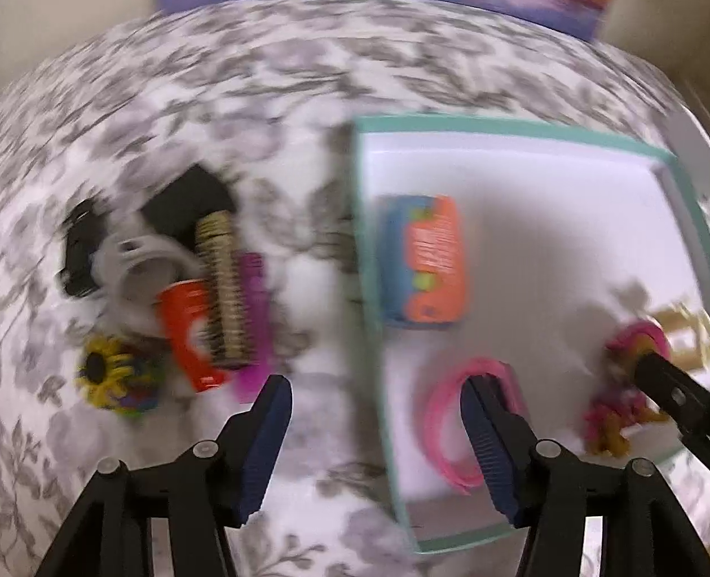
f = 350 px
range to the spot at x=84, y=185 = 8 in
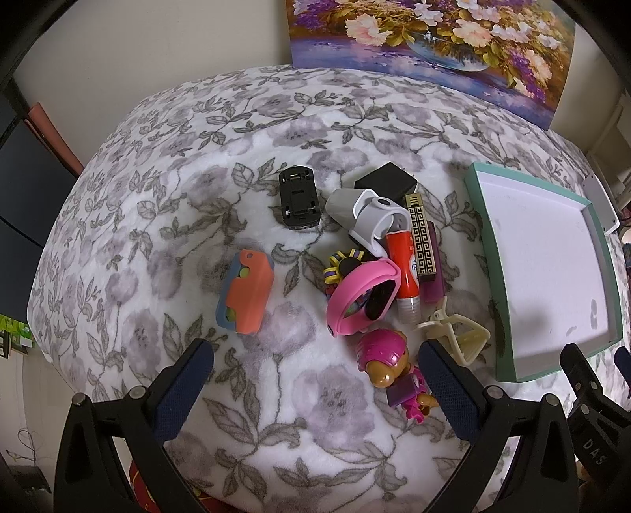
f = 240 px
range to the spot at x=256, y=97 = 13 in
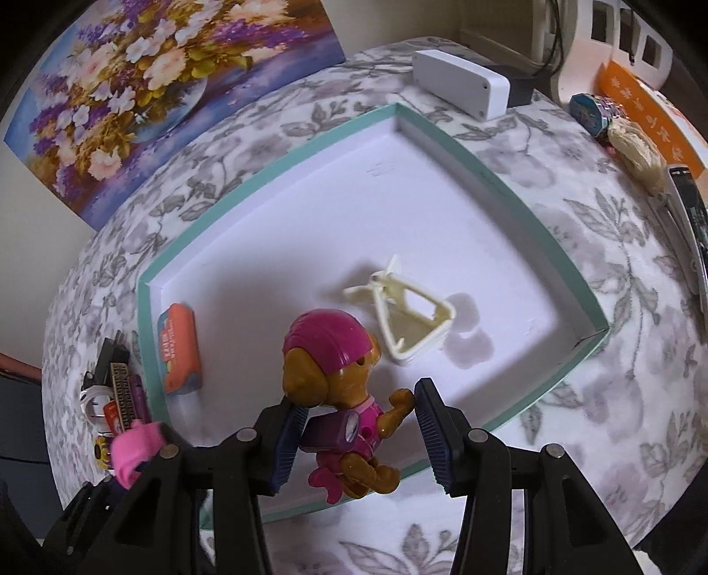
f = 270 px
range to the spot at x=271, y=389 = 7 in
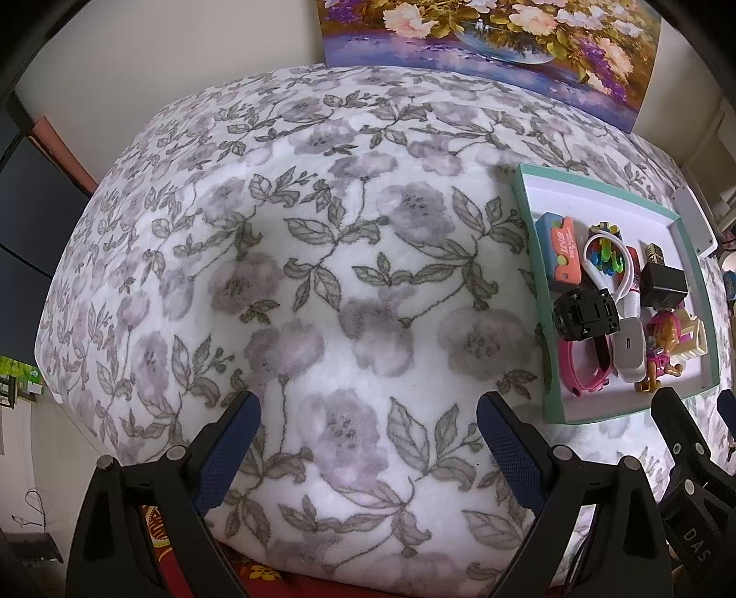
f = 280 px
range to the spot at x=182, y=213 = 11 in
